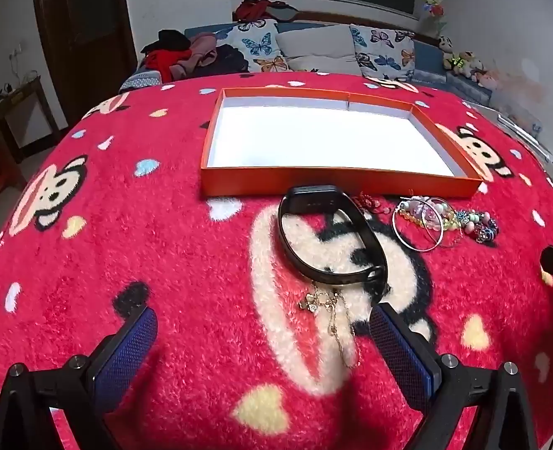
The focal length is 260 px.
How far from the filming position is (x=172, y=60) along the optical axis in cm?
113.1

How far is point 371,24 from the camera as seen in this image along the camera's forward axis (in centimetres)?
155.5

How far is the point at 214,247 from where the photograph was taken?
185 millimetres

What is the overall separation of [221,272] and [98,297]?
0.097m

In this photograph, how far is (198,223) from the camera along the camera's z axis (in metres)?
0.200

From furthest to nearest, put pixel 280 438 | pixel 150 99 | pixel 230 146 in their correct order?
pixel 150 99, pixel 230 146, pixel 280 438

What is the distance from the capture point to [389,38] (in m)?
1.450

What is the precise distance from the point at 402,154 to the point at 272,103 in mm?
190

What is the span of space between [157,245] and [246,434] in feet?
0.490

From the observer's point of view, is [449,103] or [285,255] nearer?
[285,255]

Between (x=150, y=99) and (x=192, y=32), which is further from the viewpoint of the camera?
(x=192, y=32)

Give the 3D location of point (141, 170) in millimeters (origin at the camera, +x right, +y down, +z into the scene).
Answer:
(-148, -61, 250)

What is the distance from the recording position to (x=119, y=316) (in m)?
0.144

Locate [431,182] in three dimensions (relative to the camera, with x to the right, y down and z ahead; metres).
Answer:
(0.154, -0.043, 0.218)

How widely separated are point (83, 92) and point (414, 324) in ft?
8.622

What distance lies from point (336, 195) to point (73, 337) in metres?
0.231

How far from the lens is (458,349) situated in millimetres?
130

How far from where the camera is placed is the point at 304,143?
0.277 metres

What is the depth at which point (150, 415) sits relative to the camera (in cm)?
10.4

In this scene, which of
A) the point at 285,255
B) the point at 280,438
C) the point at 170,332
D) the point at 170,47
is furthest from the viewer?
the point at 170,47

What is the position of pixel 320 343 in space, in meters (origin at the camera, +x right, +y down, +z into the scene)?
(0.027, 0.070, 0.140)

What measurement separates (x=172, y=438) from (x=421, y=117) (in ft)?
1.509

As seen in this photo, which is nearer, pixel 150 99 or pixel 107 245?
pixel 107 245
